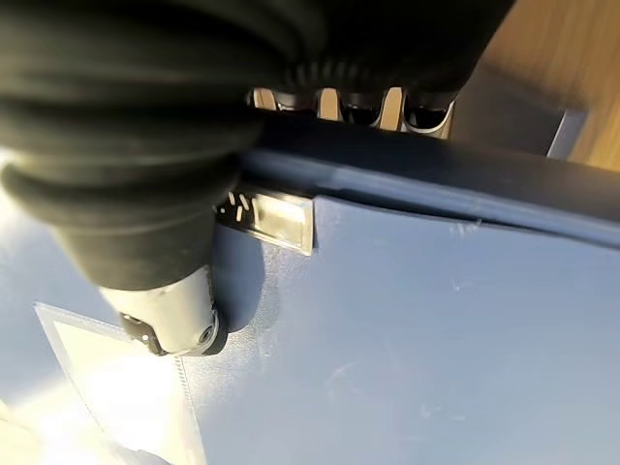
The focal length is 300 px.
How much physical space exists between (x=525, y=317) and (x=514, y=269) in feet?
0.05

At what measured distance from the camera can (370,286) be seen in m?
0.09

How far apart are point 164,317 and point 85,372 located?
0.474 feet

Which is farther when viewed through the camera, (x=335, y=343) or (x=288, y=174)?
(x=335, y=343)

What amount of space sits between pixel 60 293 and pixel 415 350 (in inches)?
6.39

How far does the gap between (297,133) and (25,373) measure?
272 millimetres

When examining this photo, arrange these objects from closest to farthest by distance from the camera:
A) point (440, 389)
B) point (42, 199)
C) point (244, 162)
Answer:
point (42, 199), point (244, 162), point (440, 389)

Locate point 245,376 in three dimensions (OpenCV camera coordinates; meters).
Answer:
(-0.024, 0.064, 0.152)

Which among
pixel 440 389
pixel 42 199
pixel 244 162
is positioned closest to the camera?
pixel 42 199

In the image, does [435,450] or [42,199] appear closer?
[42,199]

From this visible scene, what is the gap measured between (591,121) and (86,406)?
1.923 ft

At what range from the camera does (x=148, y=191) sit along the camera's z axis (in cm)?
6.3

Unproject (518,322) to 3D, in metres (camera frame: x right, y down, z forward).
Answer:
(0.062, 0.021, 0.085)

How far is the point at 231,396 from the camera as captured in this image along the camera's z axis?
0.16 m

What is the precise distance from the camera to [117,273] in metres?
0.07

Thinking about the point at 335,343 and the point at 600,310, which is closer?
the point at 600,310

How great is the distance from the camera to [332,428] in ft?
0.45

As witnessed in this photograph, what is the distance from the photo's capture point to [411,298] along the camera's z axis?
0.09 meters

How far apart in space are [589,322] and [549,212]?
3.2 cm

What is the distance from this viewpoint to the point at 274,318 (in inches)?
4.84

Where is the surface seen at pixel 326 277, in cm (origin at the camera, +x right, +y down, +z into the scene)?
(1.0, 0.9, 9.1)

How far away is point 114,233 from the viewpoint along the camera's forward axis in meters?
0.07

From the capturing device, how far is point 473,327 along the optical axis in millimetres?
90
